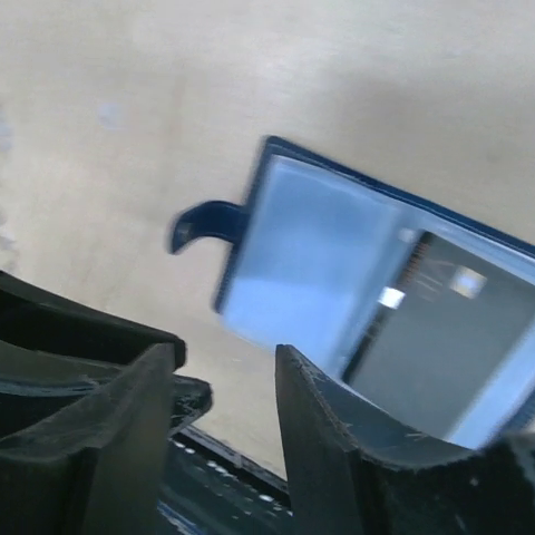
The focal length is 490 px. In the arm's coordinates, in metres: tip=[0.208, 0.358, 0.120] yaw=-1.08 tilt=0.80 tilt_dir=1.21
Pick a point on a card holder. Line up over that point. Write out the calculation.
Card holder: pixel (304, 268)
Where the gripper would land: (340, 289)
Error right in the image ≈ -0.017 m
Error up in the image ≈ 0.008 m
Image right, in the arm's axes = (cos(yaw), sin(yaw)) = (cos(-1.08), sin(-1.08)) = (0.471, -0.882)
Image up, in the arm's axes = (-sin(yaw), cos(yaw)) = (0.882, 0.471)
Move = error right × image right + error up × image up = -0.017 × (0.471, -0.882) + 0.008 × (0.882, 0.471) = (-0.001, 0.019) m
Target = tip + move = (0.208, 0.358) + (-0.001, 0.019) = (0.207, 0.377) m
Length of the move = √((-0.001)² + 0.019²) = 0.019 m
Lined up before the move (within 0.02 m)? 0.019 < 0.02, so yes
